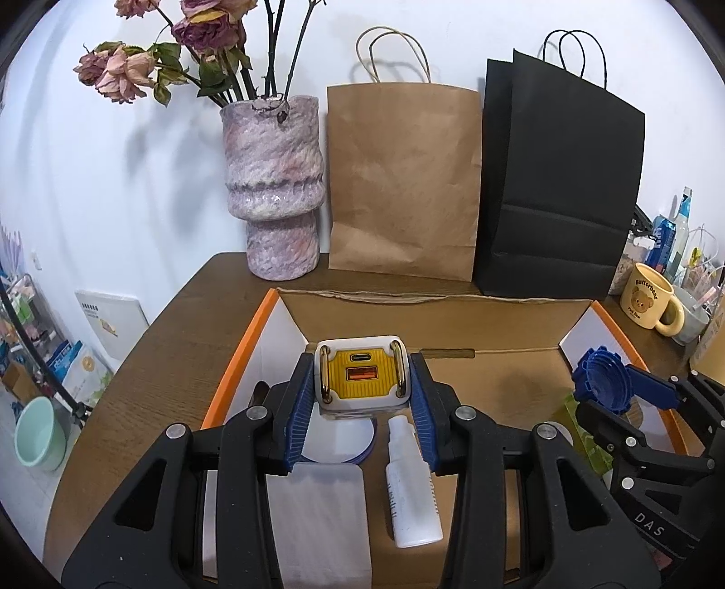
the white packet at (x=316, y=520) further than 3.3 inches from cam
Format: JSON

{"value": true}

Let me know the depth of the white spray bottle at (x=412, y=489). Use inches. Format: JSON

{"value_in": 5.2}

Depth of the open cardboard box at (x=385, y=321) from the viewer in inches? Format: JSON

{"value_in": 9.7}

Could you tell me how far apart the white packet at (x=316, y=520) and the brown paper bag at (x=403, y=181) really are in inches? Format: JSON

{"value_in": 13.8}

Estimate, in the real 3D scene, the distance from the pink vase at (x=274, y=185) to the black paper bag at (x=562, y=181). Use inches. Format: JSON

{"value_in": 13.8}

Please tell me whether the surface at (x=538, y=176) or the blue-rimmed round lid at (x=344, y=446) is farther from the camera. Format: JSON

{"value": "surface at (x=538, y=176)"}

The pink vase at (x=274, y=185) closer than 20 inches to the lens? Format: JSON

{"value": true}

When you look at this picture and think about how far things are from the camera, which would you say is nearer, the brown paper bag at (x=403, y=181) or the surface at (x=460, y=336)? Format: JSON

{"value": "surface at (x=460, y=336)"}

